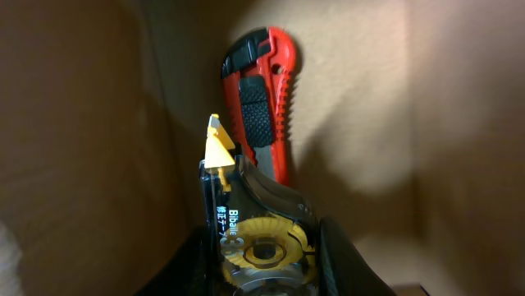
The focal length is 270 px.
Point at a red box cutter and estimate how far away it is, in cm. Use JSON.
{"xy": [259, 60], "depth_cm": 12.0}
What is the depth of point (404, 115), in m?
0.141
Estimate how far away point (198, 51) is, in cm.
13.7
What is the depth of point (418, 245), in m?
0.155
